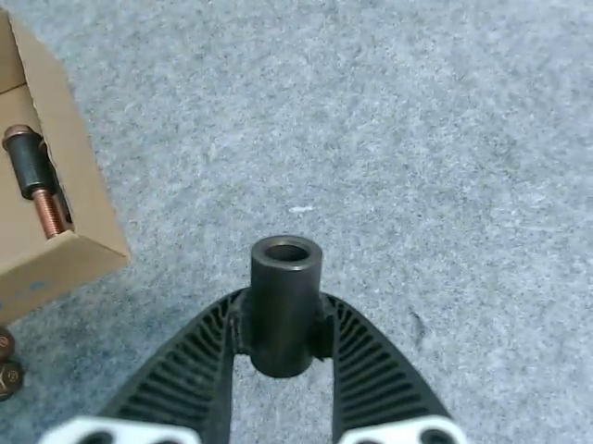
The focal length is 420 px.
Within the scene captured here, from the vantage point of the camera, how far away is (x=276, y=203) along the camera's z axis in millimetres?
234

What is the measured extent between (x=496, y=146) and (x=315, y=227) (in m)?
0.108

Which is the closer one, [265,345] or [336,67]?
[265,345]

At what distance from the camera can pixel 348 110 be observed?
0.245m

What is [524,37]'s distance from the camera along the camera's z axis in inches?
9.66

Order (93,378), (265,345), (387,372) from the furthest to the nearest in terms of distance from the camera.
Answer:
(93,378)
(265,345)
(387,372)

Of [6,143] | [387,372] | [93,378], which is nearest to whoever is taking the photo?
[387,372]

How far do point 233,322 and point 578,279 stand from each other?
17.9 centimetres

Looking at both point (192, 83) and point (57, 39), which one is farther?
point (57, 39)

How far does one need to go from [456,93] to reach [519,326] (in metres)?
0.131

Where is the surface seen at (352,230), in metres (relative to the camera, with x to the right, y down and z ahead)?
(0.024, 0.005, 0.225)

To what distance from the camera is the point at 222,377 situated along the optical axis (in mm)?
91

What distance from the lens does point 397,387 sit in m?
0.087

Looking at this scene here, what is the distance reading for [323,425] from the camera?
0.655 feet

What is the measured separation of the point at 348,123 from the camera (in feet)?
0.797

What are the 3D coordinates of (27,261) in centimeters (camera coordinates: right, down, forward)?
(-12.3, 1.7, 18.4)

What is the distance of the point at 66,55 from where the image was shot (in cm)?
28.0

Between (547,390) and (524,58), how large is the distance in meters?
0.179

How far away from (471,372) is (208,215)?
158mm

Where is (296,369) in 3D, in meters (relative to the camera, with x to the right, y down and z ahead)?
(-0.003, 0.041, 0.117)

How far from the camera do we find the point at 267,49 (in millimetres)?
264

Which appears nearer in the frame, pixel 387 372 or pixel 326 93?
pixel 387 372

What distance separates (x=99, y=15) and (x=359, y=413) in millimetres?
313
